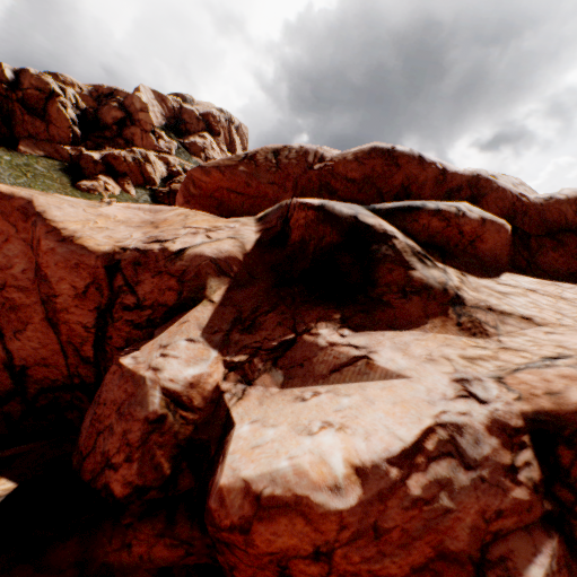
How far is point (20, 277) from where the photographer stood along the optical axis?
16762 millimetres

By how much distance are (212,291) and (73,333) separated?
6.40 m

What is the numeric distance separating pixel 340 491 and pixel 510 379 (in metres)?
5.72

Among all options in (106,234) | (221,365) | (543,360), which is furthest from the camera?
(106,234)

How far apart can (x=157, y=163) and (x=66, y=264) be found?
186ft

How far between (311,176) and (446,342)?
14261 mm

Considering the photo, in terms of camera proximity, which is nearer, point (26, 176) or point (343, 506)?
point (343, 506)

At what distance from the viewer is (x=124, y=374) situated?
36.5ft

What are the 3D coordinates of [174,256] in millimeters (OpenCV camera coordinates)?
(-4633, -1240, 15271)

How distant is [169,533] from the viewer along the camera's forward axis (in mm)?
8763

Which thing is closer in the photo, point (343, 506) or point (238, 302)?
point (343, 506)

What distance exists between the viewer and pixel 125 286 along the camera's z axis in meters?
15.2

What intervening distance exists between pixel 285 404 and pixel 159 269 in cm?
821

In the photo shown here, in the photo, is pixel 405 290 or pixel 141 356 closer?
pixel 141 356

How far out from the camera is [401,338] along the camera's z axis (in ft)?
38.6

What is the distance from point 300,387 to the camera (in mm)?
11019

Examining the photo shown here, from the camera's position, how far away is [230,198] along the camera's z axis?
24.0 meters

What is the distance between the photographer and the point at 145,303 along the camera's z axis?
14.8 m

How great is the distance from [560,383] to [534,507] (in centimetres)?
325

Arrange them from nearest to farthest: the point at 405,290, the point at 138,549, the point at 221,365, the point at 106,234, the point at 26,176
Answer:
the point at 138,549
the point at 221,365
the point at 405,290
the point at 106,234
the point at 26,176

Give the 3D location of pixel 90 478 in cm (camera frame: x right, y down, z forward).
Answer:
(-563, 545, 1033)

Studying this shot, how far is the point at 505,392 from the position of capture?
857 centimetres

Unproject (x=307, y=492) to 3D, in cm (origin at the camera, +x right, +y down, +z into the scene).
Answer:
(37, 385, 652)
